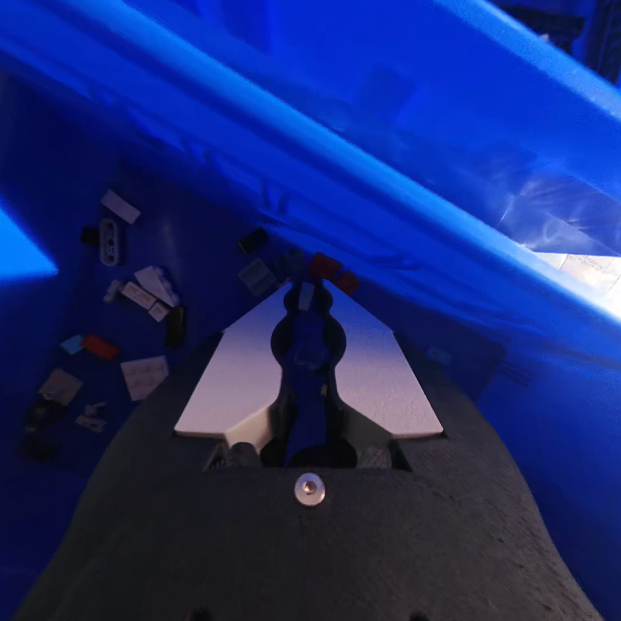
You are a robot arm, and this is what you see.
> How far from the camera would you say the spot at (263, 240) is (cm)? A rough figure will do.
Around 14 cm.
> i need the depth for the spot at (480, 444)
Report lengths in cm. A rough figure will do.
About 6 cm from the camera.
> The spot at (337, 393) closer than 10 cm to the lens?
yes
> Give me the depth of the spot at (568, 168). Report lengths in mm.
I'd estimate 77 mm.
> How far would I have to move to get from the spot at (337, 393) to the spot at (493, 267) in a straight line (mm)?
The distance is about 51 mm.
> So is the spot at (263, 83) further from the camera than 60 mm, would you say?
yes
